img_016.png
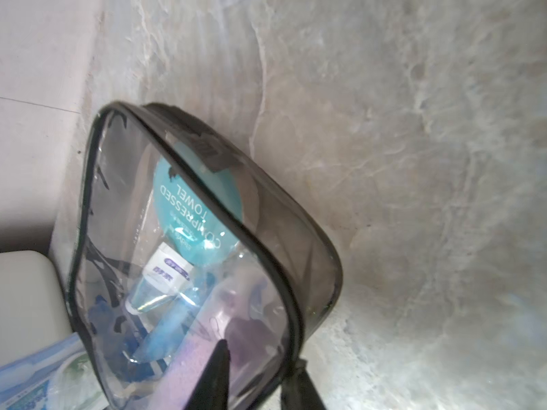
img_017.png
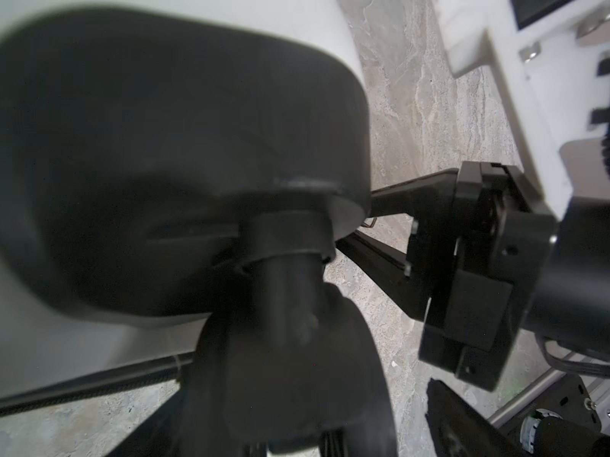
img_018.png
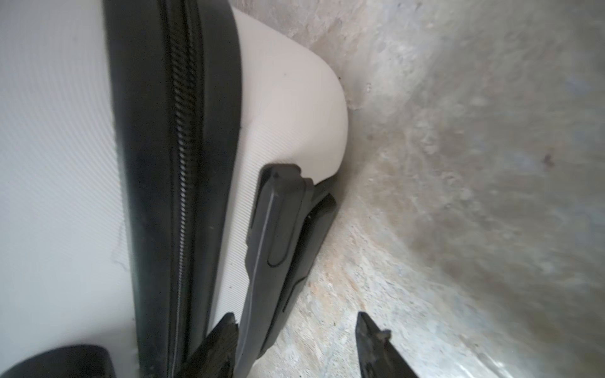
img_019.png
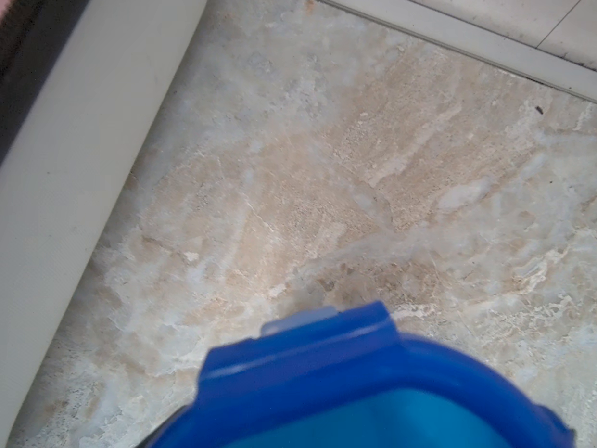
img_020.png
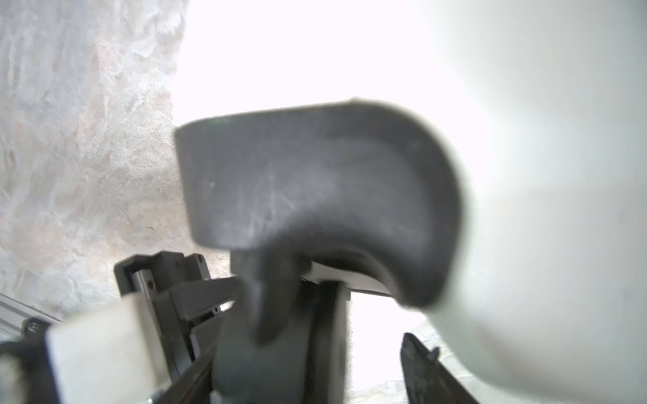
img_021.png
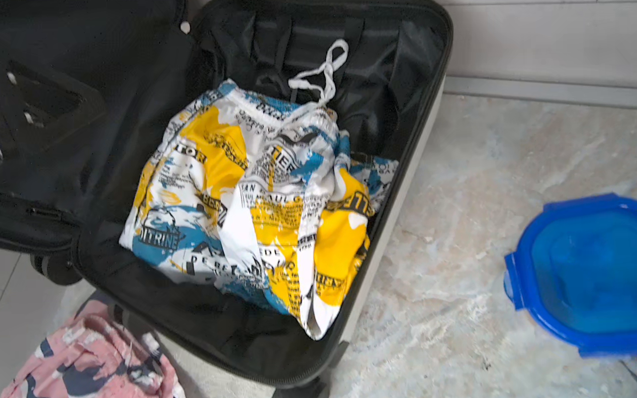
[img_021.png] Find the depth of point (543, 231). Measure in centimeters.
20.7 centimeters

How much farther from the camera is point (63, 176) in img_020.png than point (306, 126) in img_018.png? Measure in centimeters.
25.5 centimeters

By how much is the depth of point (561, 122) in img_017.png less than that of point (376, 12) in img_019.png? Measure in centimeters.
12.4 centimeters

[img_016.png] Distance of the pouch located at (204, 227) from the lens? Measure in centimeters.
10.5 centimeters

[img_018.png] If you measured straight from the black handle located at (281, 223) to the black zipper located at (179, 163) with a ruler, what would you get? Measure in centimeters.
4.6 centimeters

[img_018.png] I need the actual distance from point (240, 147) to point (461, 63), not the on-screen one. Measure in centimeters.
10.2 centimeters

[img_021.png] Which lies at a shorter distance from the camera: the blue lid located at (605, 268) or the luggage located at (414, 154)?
The blue lid

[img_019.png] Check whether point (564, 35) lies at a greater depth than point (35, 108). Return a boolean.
True

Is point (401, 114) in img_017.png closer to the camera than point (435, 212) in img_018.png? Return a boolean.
False

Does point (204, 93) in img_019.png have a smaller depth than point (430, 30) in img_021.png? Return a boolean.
True

